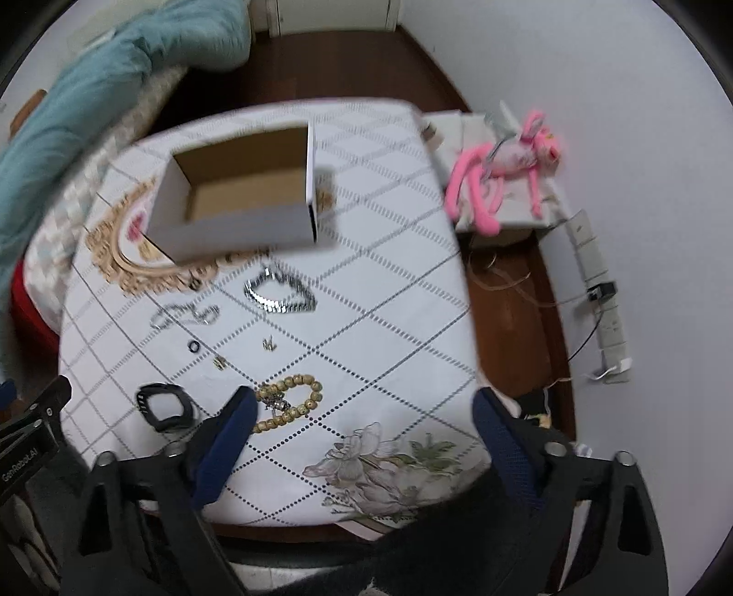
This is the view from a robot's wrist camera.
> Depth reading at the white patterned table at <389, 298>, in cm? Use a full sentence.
Looking through the camera, the white patterned table at <389, 298> is about 27.2 centimeters away.
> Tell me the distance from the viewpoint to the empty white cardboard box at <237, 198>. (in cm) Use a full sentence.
From the viewpoint of this photo, the empty white cardboard box at <237, 198> is 29.1 centimeters away.
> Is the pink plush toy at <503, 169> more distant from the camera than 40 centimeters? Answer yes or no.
Yes
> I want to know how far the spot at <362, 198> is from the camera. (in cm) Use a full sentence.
From where the picture was taken, the spot at <362, 198> is about 30.4 centimeters away.
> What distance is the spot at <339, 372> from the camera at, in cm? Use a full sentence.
Along the camera's viewing axis, the spot at <339, 372> is 24.9 centimeters out.
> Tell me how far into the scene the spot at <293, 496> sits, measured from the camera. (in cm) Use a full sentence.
From the viewpoint of this photo, the spot at <293, 496> is 21.3 centimeters away.
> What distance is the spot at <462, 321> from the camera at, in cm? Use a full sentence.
From the viewpoint of this photo, the spot at <462, 321> is 27.0 centimeters away.
